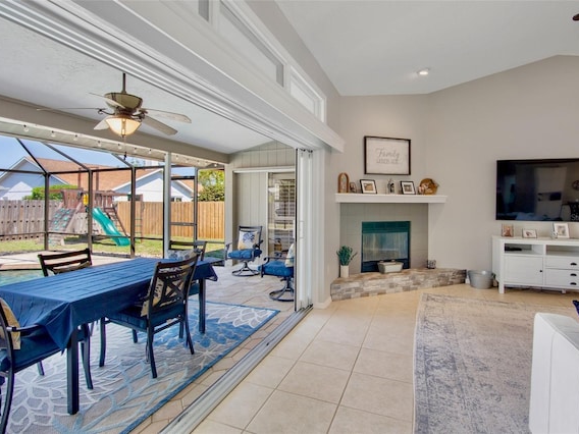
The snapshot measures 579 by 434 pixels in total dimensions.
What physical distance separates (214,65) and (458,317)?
387 cm

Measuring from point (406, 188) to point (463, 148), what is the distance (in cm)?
117

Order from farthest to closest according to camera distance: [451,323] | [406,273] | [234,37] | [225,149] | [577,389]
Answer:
1. [225,149]
2. [406,273]
3. [451,323]
4. [234,37]
5. [577,389]

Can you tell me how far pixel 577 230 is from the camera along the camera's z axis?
490 cm

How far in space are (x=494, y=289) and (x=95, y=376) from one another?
5.47 meters

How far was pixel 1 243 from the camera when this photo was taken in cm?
615

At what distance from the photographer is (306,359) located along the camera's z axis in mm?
2860

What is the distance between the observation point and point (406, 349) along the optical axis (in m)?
3.05

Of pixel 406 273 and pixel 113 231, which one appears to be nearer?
pixel 406 273

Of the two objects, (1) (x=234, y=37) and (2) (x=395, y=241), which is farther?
(2) (x=395, y=241)

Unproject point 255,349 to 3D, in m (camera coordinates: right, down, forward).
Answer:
(-0.32, 1.23, 2.96)

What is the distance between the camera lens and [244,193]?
23.0 feet

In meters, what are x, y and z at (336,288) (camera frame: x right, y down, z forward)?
(0.66, 1.01, 4.54)

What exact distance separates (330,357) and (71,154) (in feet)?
22.2

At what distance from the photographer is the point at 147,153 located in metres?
6.30

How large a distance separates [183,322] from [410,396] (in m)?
1.99

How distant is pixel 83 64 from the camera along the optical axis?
301 cm

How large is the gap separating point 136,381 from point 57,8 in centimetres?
247

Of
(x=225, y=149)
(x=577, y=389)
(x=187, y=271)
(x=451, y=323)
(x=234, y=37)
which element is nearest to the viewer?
(x=577, y=389)

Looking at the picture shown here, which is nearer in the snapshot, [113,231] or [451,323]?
[451,323]

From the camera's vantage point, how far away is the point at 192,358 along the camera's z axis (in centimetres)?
286

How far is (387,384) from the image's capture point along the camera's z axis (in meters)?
2.46

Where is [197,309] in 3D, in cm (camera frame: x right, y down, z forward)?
(-120, 120, 414)
